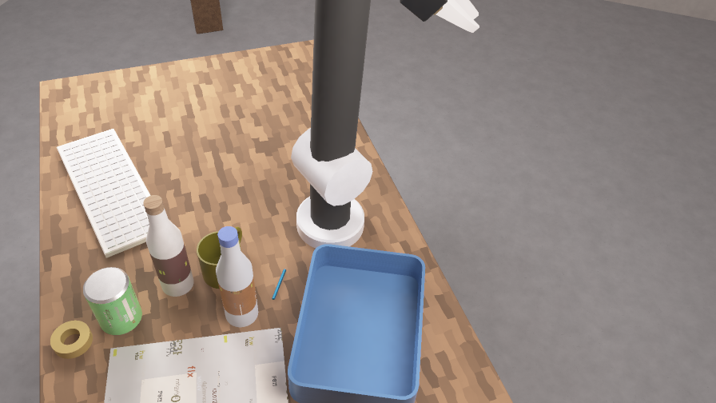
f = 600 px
(1) By what amount is the spot at pixel x=639, y=213 deeper than the spot at pixel x=123, y=398?
(1) 115 in
(2) 55 in
Solution: 2
(2) By what amount is the spot at pixel x=82, y=141 deeper than the bottle at x=167, y=249?
(1) 7 in
(2) 14 in
(3) 28 in
(4) 3 in
Solution: 2
(3) By what amount is the spot at pixel x=375, y=272 deeper than the can at x=113, y=301?
(1) 12 in
(2) 7 in
Solution: 2
(4) For this image, determine the depth of the spot at pixel x=159, y=355.
(1) 164 in
(2) 41 in
(3) 65 in
(4) 103 in
Solution: 2
(5) distance the spot at pixel x=159, y=355 and the can at x=113, y=301
(1) 1 in
(2) 3 in
(3) 10 in
(4) 5 in
Solution: 4
(6) what depth is the spot at pixel x=144, y=357 at
(1) 41 in
(2) 11 in
(3) 21 in
(4) 79 in
Solution: 1
(7) Please report the distance between the lens and the spot at pixel x=399, y=368.
(1) 80 in
(2) 41 in
Solution: 2
